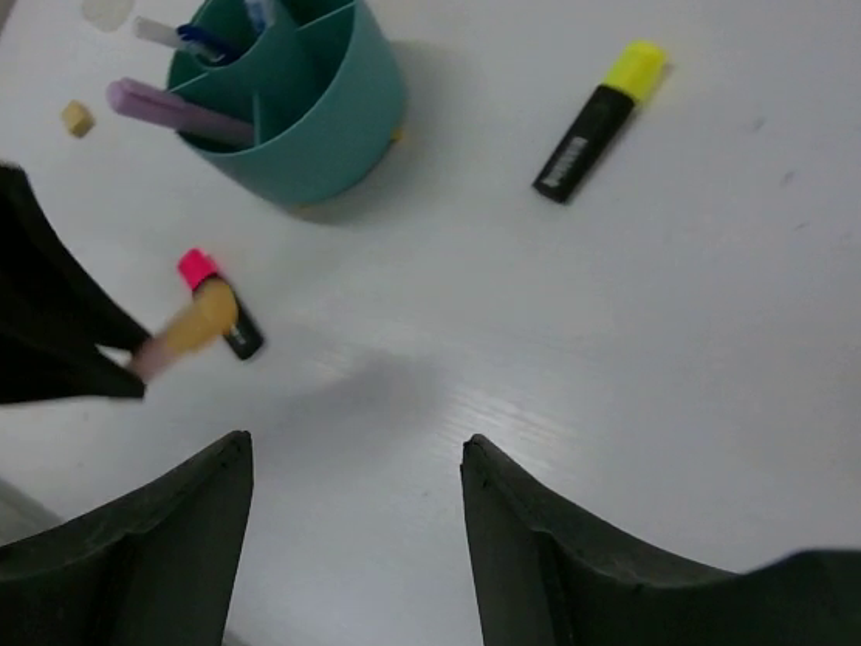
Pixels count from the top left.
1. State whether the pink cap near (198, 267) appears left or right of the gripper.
left
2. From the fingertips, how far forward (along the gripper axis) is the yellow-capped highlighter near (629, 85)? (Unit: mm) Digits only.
279
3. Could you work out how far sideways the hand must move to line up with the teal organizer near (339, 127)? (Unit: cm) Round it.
2 to the left
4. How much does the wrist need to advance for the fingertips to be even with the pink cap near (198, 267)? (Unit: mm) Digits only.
282
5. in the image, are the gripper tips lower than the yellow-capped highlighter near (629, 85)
yes
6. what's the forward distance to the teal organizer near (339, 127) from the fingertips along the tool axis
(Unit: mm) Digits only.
273
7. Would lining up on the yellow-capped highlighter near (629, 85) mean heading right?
yes
